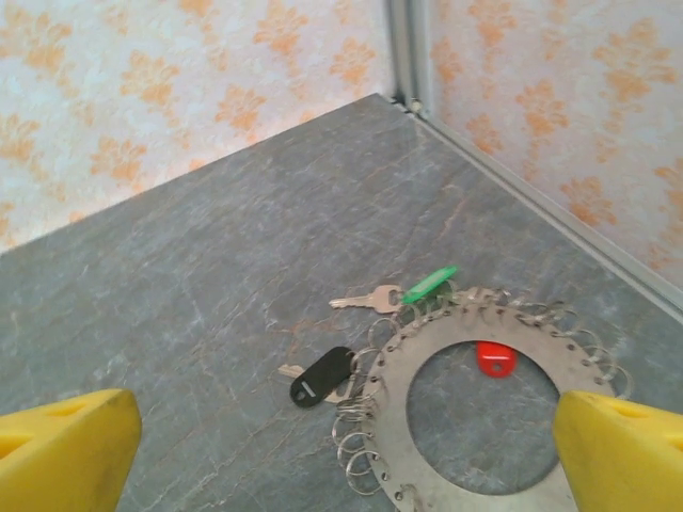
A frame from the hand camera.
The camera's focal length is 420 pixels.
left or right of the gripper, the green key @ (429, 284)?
For the green key @ (429, 284), it's right.
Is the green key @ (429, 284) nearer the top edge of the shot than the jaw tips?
Yes.
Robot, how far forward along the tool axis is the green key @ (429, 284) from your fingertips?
Something like 182 millimeters.
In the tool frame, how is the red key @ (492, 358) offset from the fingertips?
In the end effector's own frame, reaching the red key @ (492, 358) takes a move of 90 millimeters right, 98 millimeters down and 132 millimeters forward.
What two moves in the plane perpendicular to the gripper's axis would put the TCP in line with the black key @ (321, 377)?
Move the gripper 16 millimeters left and 116 millimeters down.
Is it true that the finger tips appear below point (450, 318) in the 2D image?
Yes.
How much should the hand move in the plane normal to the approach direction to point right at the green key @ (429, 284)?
You'd move 58 millimeters right and 74 millimeters down.
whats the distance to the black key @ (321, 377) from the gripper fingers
About 180 millimeters.
